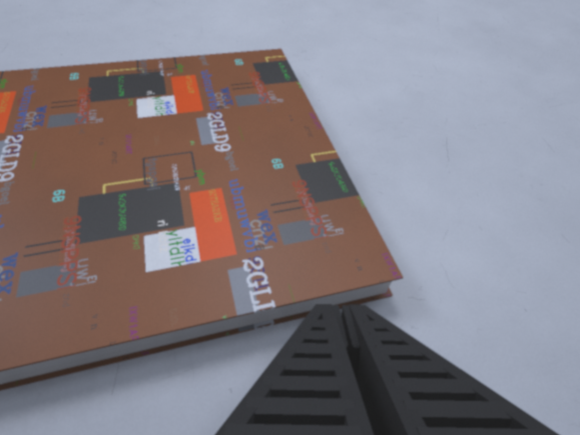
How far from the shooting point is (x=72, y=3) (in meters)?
0.259

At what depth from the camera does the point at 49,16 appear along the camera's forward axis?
0.244 meters

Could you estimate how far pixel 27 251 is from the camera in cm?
11.6

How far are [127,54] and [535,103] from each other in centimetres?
23.6

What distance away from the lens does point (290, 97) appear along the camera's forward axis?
178 mm

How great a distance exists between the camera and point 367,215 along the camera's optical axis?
13.4 centimetres

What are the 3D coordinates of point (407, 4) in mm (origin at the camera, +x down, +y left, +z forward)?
(-164, -91, 292)

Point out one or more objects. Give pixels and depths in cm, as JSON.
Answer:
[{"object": "book", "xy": [152, 212], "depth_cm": 12.9}]

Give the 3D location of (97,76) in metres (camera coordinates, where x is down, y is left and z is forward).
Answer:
(-0.068, 0.093, 0.180)

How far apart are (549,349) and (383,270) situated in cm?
5.9

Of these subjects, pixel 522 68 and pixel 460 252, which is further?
pixel 522 68

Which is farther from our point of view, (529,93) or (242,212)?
(529,93)

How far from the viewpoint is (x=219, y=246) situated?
0.121m

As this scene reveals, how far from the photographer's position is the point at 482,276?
0.445ft

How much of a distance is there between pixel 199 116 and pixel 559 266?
15.7cm

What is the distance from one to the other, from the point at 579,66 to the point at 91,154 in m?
0.292

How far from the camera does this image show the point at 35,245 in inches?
4.61

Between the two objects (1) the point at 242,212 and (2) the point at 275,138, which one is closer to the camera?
(1) the point at 242,212
